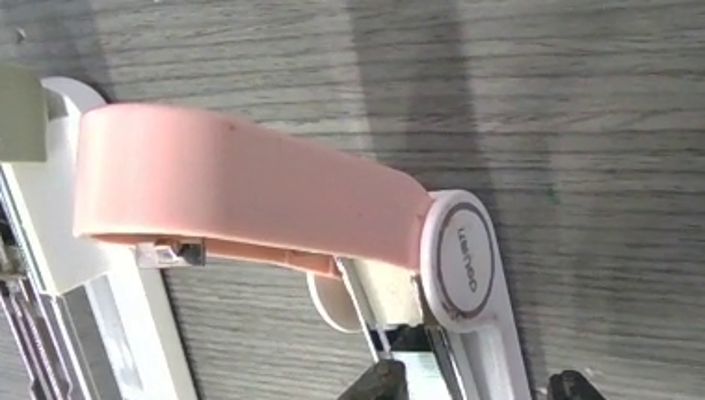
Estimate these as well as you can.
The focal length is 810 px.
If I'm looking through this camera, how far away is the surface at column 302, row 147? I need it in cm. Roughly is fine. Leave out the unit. 11
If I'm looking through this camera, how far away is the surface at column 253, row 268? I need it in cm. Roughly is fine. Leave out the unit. 19
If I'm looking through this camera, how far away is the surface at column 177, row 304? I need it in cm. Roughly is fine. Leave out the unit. 21
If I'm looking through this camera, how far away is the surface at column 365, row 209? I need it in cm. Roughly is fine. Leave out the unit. 12
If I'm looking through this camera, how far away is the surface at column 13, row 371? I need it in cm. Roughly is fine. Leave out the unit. 27
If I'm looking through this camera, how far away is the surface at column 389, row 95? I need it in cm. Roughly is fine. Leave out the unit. 16
